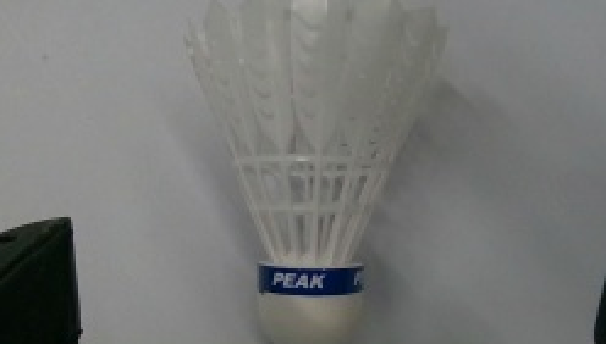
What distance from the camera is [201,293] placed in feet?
0.47

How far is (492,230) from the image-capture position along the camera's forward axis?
0.14m

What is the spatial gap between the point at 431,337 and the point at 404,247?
0.079ft

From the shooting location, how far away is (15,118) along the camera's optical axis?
169 mm

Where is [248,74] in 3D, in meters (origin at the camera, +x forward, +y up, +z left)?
(0.112, 0.020, 0.012)

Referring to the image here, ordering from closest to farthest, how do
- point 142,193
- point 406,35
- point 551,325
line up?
1. point 406,35
2. point 551,325
3. point 142,193

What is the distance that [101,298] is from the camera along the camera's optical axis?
0.475ft

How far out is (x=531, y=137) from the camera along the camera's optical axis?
0.15 metres

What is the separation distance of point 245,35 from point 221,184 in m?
0.06

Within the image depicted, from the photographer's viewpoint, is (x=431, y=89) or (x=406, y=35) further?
(x=431, y=89)

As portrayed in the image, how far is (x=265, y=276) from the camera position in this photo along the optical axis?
122mm

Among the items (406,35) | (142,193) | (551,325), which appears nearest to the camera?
(406,35)

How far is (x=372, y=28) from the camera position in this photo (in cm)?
10.6

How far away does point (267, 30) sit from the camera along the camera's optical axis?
0.11 m

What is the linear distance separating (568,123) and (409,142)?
43 millimetres

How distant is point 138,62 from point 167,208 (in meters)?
0.05

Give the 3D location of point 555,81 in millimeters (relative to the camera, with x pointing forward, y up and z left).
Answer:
(155, 26, -72)

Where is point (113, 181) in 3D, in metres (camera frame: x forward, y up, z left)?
(0.157, -0.003, 0.057)

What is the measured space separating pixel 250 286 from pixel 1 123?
0.10 m

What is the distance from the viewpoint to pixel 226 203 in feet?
0.50

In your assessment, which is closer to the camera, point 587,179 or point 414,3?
point 587,179

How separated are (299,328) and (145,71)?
0.323ft

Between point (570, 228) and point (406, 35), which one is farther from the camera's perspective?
point (570, 228)
